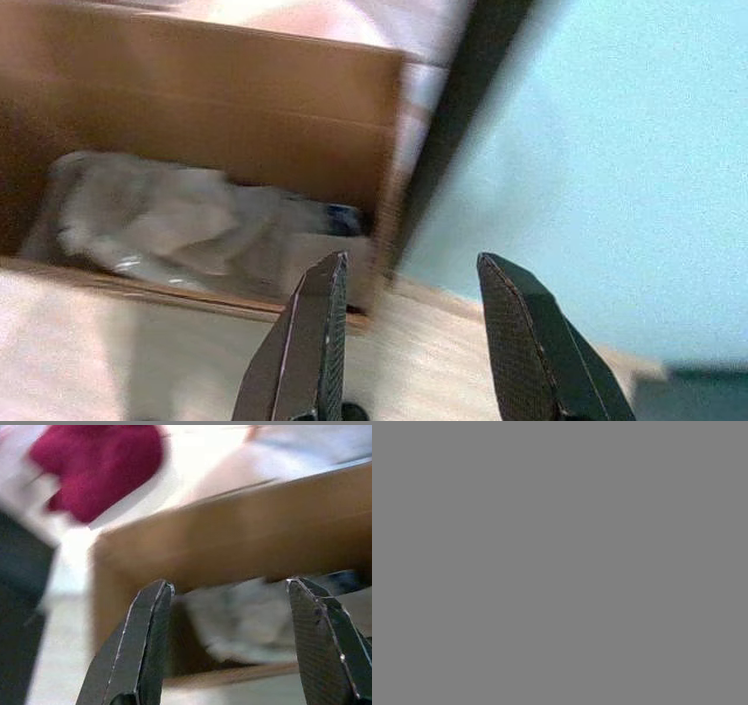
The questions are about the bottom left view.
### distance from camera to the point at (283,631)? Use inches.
about 22.5 in

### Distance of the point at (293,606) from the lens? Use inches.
about 4.4 in

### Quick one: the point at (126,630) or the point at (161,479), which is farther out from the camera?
the point at (161,479)

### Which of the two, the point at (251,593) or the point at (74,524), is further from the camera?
the point at (74,524)

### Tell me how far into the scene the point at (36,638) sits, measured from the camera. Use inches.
about 32.8 in

